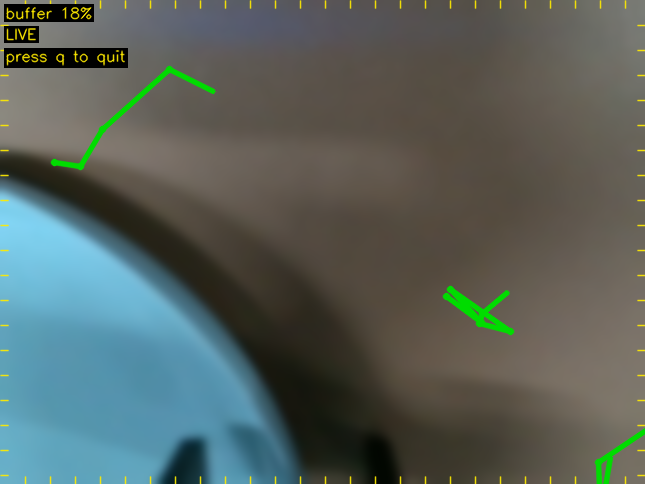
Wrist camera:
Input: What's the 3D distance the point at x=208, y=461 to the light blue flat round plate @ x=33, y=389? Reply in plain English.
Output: Just about 0.060 m.
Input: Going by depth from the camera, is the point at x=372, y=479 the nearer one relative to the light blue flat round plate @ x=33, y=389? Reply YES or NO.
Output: YES
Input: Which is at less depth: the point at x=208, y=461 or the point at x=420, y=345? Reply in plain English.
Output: Going with the point at x=420, y=345.
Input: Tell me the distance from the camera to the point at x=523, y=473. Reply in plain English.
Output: Estimated at 0.147 m.
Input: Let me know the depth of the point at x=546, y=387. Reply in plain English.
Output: The depth is 0.135 m.
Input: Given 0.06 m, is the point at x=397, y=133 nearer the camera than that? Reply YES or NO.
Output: NO
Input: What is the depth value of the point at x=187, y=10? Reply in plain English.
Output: Looks like 0.121 m.
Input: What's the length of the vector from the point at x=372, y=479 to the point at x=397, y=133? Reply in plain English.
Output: That's roughly 0.082 m.
